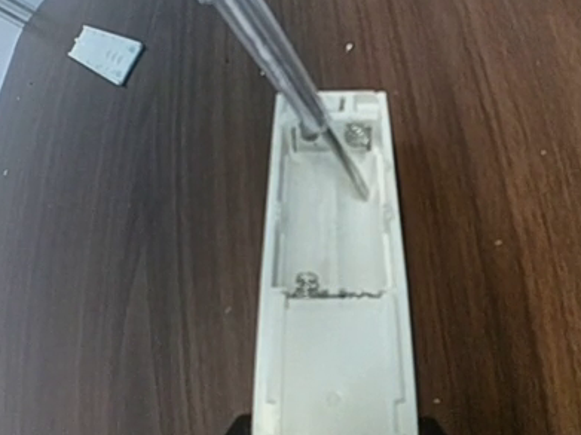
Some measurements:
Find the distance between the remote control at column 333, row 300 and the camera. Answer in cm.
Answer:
Close to 9.5 centimeters.
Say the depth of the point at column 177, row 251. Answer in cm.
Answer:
Roughly 19.6 centimeters from the viewpoint.
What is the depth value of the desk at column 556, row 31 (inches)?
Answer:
The camera is 4.5 inches from the desk at column 556, row 31.
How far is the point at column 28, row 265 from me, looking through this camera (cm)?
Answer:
Somewhere near 31.3 centimeters.
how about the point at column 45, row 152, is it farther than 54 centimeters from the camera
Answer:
No.
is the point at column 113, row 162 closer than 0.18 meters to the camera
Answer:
No.
